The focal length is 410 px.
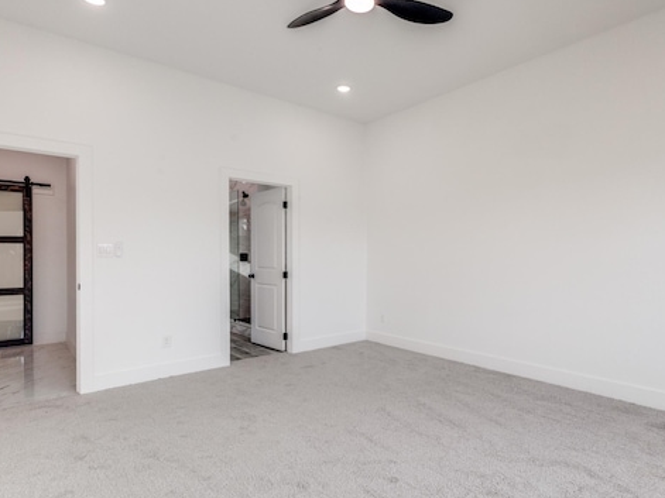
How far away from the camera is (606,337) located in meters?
3.30

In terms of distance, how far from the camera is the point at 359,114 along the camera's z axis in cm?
549

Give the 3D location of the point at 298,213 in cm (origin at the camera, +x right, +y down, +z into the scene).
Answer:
(-40, -42, 517)

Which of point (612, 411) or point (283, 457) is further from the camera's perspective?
point (612, 411)

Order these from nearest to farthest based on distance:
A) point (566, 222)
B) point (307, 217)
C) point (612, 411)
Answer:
point (612, 411)
point (566, 222)
point (307, 217)

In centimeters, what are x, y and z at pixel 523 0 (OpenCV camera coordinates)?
(139, -180, 298)

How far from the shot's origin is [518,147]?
402cm

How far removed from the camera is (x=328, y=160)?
5.45 metres

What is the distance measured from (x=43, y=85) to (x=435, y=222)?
3.89 m

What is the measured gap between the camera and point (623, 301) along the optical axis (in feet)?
10.5

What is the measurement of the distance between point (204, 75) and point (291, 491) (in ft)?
13.0

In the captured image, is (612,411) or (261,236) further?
(261,236)

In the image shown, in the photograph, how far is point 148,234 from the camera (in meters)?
4.11

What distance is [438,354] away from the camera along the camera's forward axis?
15.5ft

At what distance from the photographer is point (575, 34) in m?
3.41

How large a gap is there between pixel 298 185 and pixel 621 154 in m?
3.37

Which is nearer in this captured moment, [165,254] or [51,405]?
[51,405]

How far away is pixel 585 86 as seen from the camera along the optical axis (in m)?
3.49

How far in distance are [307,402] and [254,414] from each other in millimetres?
435

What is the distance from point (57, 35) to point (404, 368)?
432cm

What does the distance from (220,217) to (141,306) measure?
1169mm

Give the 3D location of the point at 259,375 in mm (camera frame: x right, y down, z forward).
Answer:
(-716, 1273, 4164)

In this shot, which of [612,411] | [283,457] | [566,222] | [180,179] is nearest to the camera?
[283,457]
